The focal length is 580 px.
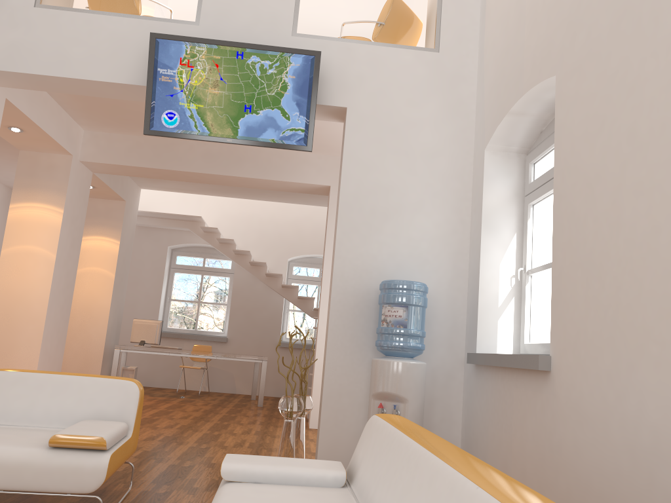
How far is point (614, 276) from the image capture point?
2548 millimetres

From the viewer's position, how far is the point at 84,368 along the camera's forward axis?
8.78 m

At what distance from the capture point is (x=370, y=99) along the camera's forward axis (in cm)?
501

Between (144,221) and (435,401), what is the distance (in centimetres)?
740

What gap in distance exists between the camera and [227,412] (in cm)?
780

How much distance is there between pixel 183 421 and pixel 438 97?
4.46m

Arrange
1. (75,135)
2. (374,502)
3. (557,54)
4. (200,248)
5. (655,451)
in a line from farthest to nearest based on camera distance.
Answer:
1. (200,248)
2. (75,135)
3. (557,54)
4. (655,451)
5. (374,502)

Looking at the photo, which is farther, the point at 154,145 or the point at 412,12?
the point at 154,145

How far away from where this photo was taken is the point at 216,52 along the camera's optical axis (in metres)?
4.73

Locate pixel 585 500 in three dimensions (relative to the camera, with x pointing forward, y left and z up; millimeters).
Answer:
(2620, -1127, -1124)

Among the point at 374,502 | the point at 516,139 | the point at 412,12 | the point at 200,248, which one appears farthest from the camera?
the point at 200,248

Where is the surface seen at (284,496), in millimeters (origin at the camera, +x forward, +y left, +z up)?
(2215, 196, -935)

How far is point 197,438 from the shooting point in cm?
553

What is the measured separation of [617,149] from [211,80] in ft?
10.7

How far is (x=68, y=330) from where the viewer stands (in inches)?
349

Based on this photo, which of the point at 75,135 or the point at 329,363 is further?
the point at 75,135

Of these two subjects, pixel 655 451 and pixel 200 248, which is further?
pixel 200 248

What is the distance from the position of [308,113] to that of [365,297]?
5.22ft

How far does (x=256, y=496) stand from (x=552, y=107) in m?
3.24

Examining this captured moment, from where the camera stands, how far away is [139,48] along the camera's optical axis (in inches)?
195

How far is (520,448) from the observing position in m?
3.40

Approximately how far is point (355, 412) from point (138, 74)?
3.33 meters

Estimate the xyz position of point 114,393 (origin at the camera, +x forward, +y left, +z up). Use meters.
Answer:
(3.42, 1.30, -0.84)
